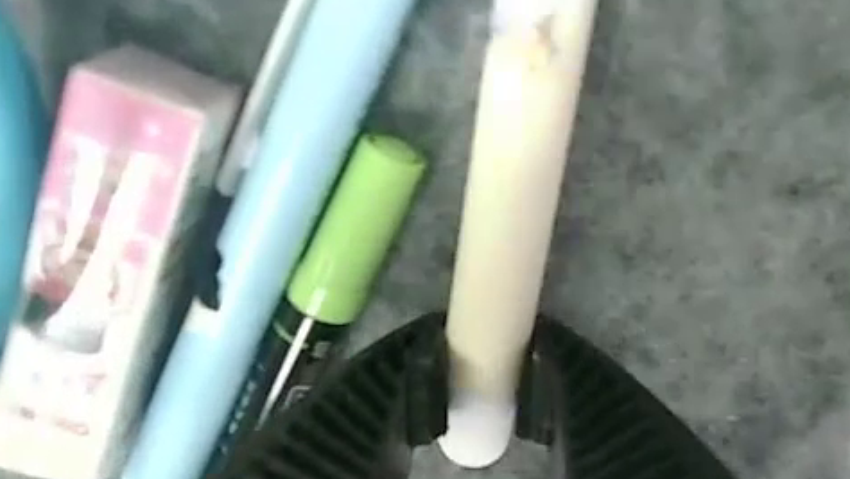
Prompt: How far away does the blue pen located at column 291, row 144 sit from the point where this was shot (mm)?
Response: It's about 101 mm away.

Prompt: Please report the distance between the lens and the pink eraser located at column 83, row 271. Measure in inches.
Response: About 3.9 in from the camera.

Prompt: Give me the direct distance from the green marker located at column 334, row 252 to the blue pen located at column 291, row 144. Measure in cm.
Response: Roughly 1.5 cm in a straight line.

